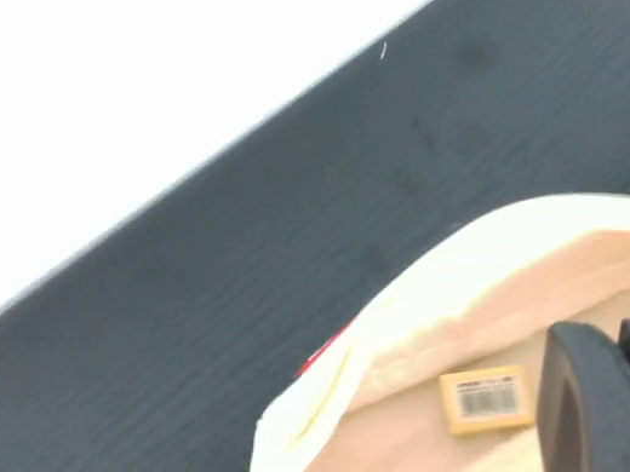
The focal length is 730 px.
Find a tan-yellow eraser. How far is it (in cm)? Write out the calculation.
Position in the image: (487, 397)
Edges: (483, 369), (492, 430)
Apparent size = √((492 − 483)² + (430 − 369)²) = 62 px
Real size ≈ 2.2 cm
Depth = focal length × real size ÷ apparent size = 730 × 2.2 ÷ 62 = 25.9 cm
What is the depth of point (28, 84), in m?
0.289
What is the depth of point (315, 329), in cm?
31.8
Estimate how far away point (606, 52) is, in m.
0.342
